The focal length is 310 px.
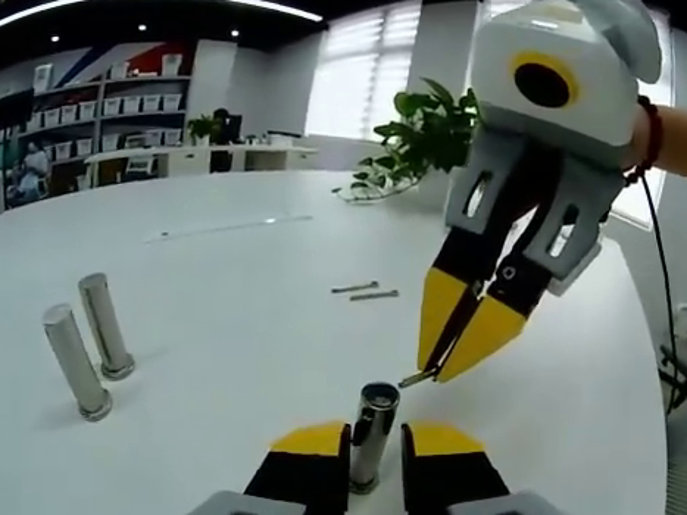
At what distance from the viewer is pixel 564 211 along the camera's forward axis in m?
0.111

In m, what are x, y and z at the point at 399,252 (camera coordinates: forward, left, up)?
(0.426, -0.077, 0.008)

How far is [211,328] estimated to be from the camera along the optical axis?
21.7cm

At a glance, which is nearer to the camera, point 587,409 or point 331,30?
point 587,409

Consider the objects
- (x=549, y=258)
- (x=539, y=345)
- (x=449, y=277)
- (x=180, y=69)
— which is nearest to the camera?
(x=549, y=258)

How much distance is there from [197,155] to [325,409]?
285.2 cm

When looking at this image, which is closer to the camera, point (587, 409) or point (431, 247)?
point (587, 409)

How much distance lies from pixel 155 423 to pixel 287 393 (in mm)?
82

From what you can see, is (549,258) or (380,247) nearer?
(549,258)

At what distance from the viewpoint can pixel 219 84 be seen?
14.181 ft

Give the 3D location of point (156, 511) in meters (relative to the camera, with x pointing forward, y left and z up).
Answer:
(0.083, 0.087, -0.107)

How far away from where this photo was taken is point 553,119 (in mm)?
97

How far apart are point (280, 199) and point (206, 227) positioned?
0.789 ft

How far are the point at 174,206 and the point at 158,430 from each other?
50.4 cm

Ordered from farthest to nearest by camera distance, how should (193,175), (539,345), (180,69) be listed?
(180,69), (193,175), (539,345)

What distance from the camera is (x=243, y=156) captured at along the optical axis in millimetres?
4028

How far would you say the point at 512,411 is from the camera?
0.542ft

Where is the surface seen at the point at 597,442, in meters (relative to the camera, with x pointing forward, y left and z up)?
(0.130, -0.172, -0.123)

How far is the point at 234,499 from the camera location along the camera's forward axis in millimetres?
50

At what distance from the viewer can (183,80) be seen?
12.785 ft

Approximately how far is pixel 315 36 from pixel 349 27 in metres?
0.715

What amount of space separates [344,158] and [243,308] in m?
3.450

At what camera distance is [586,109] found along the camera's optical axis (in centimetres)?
7.9
